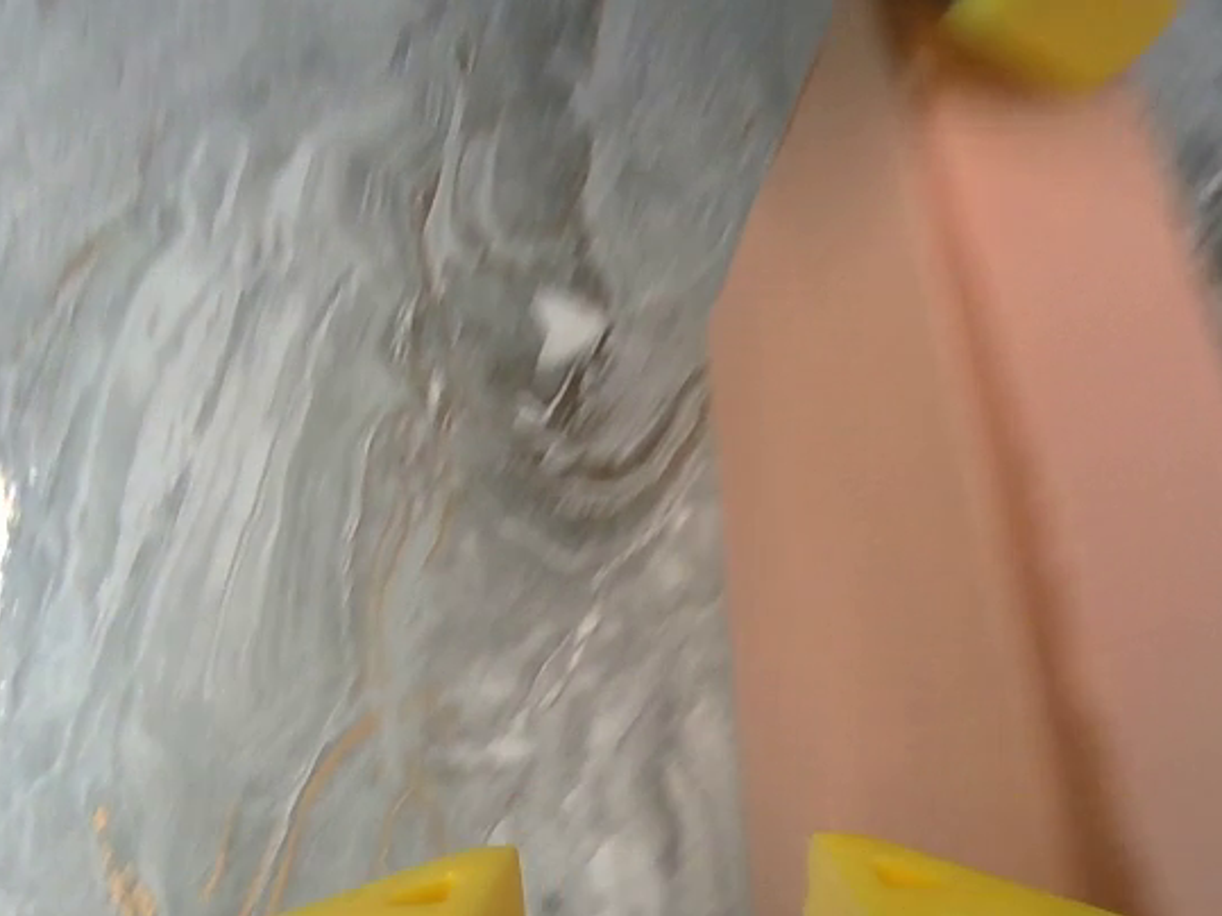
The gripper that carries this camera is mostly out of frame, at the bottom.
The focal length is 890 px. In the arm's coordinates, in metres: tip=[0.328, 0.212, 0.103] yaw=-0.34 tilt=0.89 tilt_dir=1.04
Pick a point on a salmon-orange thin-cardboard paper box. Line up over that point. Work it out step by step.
Salmon-orange thin-cardboard paper box: at (1030, 645)
Where the gripper would land: (560, 913)
Gap right in the picture ≈ 0.036 m
Gap up in the picture ≈ 0.022 m
Picture right, in the arm's axes = (cos(yaw), sin(yaw)) = (cos(-0.34), sin(-0.34)) = (0.943, -0.333)
Picture up, in the arm's axes = (-sin(yaw), cos(yaw)) = (0.333, 0.943)
Move = gap right × picture right + gap up × picture up = 0.036 × (0.943, -0.333) + 0.022 × (0.333, 0.943) = (0.041, 0.009) m
New position = tip + move = (0.328, 0.212) + (0.041, 0.009) = (0.369, 0.221) m
Distance to move = √(0.041² + 0.009²) = 0.042 m
Already lined up (within 0.02 m)? 0.042 ≥ 0.02, so no
